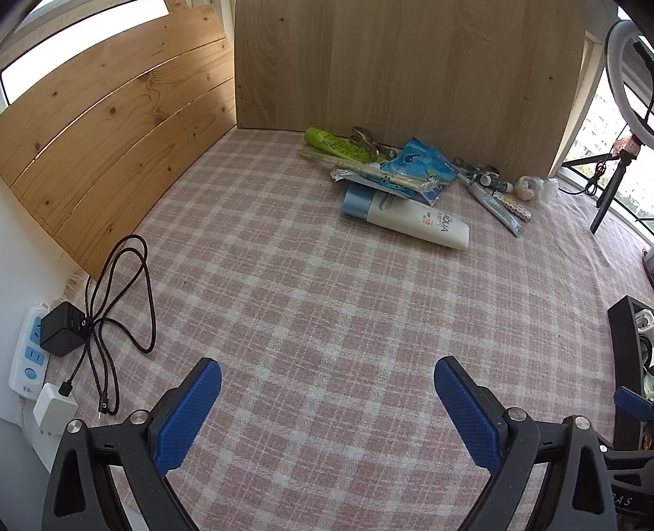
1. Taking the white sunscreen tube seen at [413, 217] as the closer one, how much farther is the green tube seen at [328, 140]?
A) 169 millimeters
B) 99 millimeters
B)
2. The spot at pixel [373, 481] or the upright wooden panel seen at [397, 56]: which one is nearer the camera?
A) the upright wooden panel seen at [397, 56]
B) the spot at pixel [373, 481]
B)
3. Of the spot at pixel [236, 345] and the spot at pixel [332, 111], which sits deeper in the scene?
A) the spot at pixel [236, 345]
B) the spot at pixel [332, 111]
B)
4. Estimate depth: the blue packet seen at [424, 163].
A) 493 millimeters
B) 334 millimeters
B)
